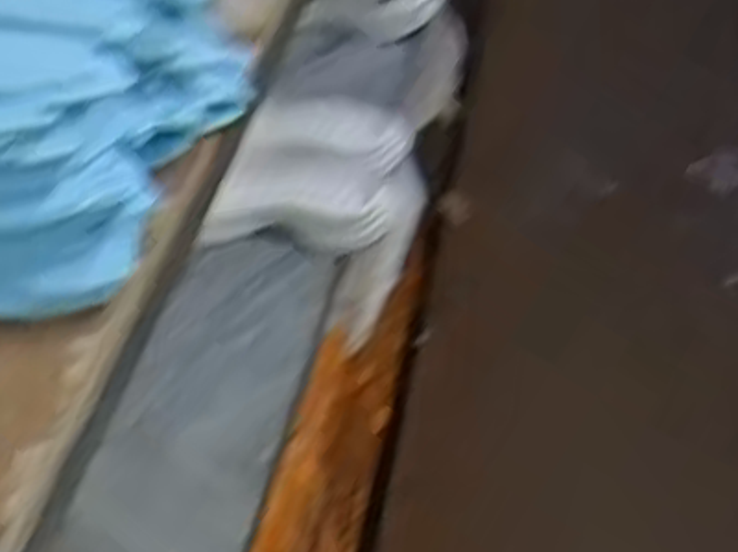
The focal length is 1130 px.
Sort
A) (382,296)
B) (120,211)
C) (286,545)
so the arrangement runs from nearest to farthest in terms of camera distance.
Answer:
(120,211) < (286,545) < (382,296)

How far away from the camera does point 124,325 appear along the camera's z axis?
593mm

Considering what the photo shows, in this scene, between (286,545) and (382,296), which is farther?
(382,296)

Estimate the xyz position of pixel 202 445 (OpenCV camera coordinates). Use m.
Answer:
(-0.150, 0.153, 1.011)

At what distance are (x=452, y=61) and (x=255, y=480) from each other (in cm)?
150.8

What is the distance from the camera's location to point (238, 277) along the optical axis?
1.113 metres

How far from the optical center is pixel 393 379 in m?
1.949

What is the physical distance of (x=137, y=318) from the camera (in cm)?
60.2

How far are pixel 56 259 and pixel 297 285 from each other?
629mm

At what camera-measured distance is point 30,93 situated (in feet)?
1.682

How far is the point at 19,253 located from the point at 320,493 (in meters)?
1.139

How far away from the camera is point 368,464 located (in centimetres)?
175.3

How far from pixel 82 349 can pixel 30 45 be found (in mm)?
151

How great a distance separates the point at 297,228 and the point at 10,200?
68.0 cm

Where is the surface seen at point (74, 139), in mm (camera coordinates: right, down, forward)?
(-137, -63, 529)

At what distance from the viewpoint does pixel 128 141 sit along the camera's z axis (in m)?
0.563

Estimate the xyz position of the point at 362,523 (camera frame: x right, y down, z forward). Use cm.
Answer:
(-1.0, 38.9, 176.3)

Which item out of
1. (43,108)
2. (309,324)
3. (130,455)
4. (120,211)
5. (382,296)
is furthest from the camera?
(382,296)

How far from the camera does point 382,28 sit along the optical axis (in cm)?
152.9

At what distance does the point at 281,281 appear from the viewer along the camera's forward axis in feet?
3.795

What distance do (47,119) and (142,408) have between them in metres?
0.492

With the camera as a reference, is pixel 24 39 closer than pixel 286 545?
Yes

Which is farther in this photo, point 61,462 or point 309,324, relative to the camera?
point 309,324
